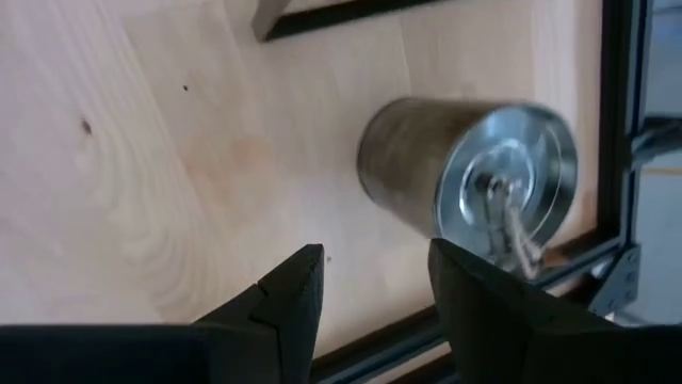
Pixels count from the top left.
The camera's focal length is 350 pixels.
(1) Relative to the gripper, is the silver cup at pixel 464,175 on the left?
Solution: nope
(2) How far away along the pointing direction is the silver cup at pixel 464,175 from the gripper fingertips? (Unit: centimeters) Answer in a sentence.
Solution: Counting only the direction the gripper points, the silver cup at pixel 464,175 is ahead of the jaw tips by 4.7 cm.
